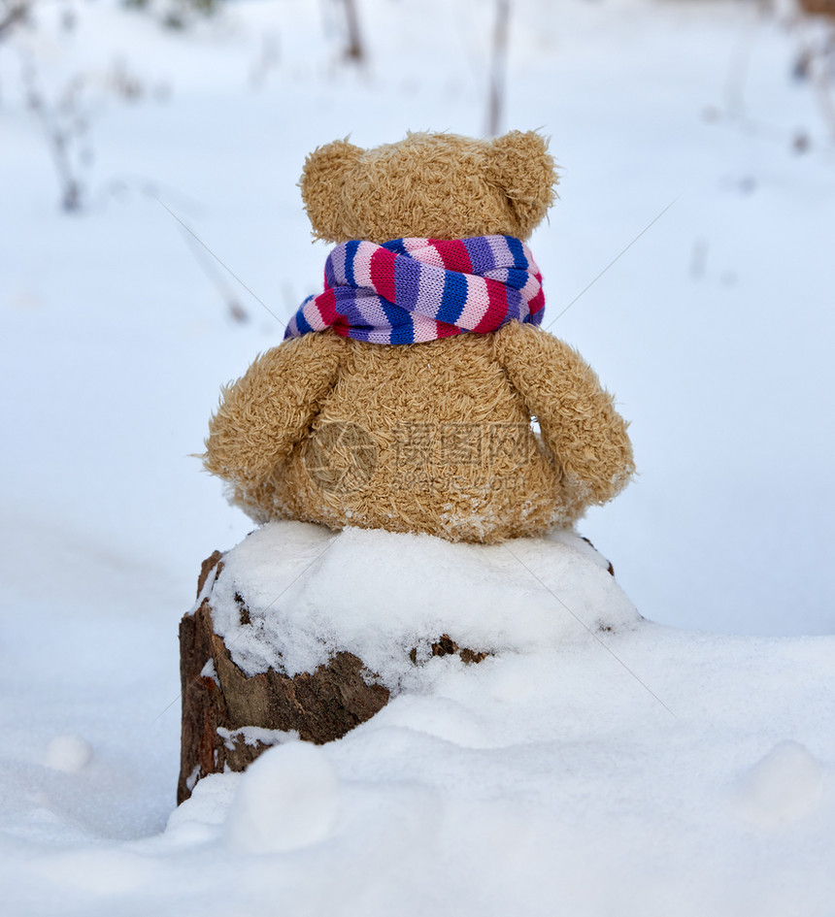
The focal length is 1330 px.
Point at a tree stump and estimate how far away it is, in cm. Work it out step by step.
Position in the image: (256, 699)
Edges: (183, 693), (381, 708)
Apparent span = sqrt((381 - 183)**2 + (708 - 693)**2) = 199 px
True span ~ 14.5 cm
Depth = focal length * true span / apparent span = 1330 * 14.5 / 199 = 96.9 cm
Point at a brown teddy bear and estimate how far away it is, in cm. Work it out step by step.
Position in the image: (422, 358)
Edges: (405, 530), (449, 134)
Apparent span = sqrt((449 - 405)**2 + (530 - 134)**2) = 398 px
True span ~ 29.1 cm
Depth = focal length * true span / apparent span = 1330 * 29.1 / 398 = 97.2 cm
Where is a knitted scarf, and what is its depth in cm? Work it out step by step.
Position in the image: (422, 290)
Edges: (300, 306), (541, 278)
Apparent span = sqrt((541 - 300)**2 + (306 - 278)**2) = 243 px
True span ~ 17.4 cm
Depth = focal length * true span / apparent span = 1330 * 17.4 / 243 = 95.2 cm
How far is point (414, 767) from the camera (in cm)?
81.1
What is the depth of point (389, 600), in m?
0.923
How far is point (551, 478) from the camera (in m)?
0.994
